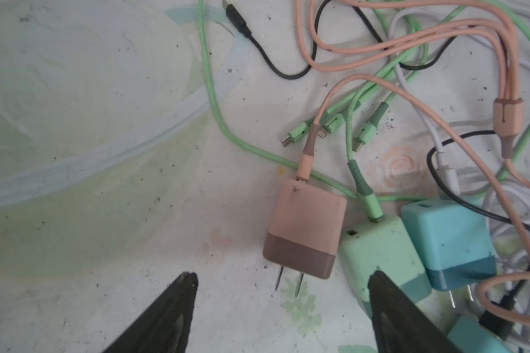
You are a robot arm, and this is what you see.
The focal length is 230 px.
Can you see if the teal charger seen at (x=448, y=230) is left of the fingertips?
No.

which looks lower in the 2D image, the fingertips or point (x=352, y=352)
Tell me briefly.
In the 2D image, point (x=352, y=352) appears lower than the fingertips.

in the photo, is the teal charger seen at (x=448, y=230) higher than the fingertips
Yes.

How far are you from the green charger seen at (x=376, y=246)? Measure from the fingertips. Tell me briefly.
approx 68 mm

